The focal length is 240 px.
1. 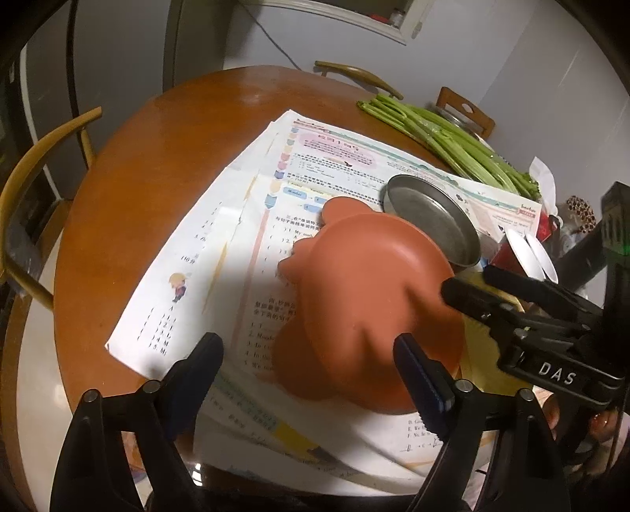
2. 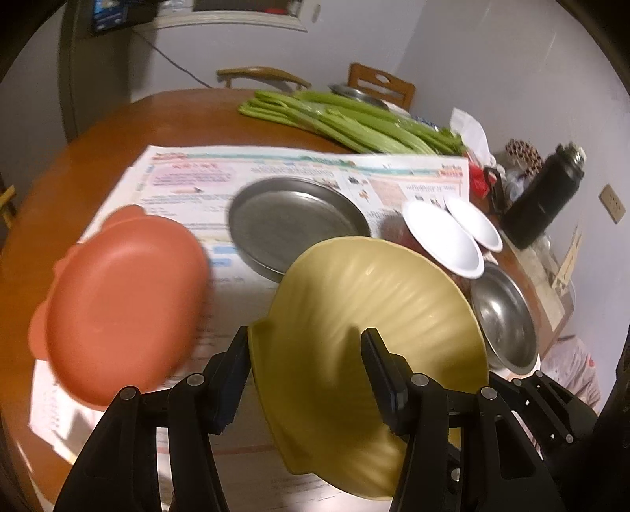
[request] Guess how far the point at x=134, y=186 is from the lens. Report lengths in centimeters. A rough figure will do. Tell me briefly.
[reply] It's 22 centimetres away.
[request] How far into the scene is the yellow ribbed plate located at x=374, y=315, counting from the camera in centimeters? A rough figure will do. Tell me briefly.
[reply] Around 15 centimetres.
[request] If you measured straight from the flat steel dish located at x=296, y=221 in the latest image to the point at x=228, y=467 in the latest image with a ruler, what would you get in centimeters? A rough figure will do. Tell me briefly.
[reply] Best guess: 23 centimetres.
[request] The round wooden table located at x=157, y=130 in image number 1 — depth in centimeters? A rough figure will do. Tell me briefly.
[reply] It's roughly 23 centimetres from the lens.
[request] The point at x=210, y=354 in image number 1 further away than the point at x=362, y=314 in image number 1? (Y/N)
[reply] N
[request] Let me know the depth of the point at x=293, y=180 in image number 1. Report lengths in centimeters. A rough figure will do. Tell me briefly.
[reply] The camera is 23 centimetres from the point at x=293, y=180 in image number 1.
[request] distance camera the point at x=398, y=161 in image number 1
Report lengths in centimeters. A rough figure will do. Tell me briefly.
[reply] The point at x=398, y=161 in image number 1 sits about 33 centimetres away.
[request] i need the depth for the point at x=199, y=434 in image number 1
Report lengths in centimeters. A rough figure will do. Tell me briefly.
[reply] It's about 10 centimetres away.
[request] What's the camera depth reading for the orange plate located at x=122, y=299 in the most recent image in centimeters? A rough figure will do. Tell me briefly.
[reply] Looks like 14 centimetres.
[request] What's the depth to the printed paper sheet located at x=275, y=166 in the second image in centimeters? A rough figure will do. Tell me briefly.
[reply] Looks like 30 centimetres.
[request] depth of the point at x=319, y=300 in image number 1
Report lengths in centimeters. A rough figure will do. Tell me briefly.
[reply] 15 centimetres.
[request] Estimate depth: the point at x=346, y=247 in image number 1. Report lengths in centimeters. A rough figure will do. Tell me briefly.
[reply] 18 centimetres from the camera.
